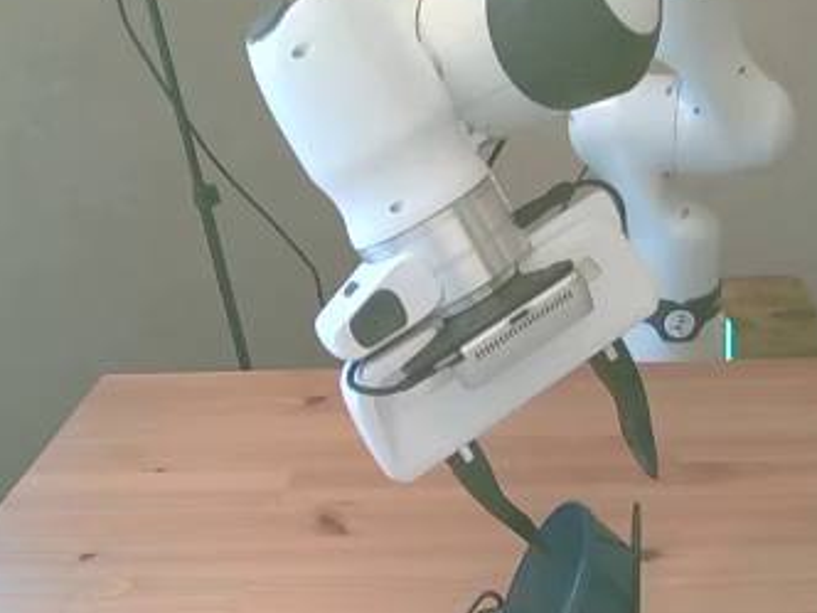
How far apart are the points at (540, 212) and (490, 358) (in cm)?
8.9
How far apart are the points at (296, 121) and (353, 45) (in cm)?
4.8
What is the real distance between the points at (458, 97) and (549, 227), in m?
0.089
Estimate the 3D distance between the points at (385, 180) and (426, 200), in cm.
2.3
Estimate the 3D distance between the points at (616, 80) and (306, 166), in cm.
16.8
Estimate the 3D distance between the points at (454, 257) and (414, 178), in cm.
4.5
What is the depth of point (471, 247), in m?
0.512
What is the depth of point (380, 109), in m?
0.480
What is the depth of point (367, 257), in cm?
52.3
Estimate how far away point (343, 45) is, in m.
0.469
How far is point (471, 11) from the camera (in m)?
0.498
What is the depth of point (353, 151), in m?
0.486
